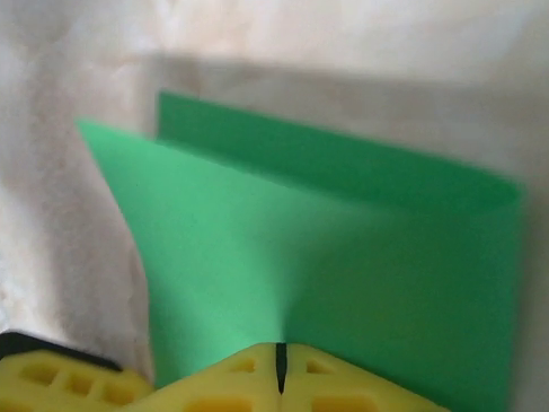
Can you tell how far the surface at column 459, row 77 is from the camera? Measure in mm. roughly 61 millimetres
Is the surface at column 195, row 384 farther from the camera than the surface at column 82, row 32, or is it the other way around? the surface at column 82, row 32
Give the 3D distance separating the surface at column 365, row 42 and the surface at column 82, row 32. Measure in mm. roughly 101 millimetres
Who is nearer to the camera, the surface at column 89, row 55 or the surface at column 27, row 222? the surface at column 89, row 55
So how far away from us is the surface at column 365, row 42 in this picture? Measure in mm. roughly 70 millimetres
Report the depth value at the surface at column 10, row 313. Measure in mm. roughly 260 millimetres
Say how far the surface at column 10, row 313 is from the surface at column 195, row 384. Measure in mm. roughly 235 millimetres
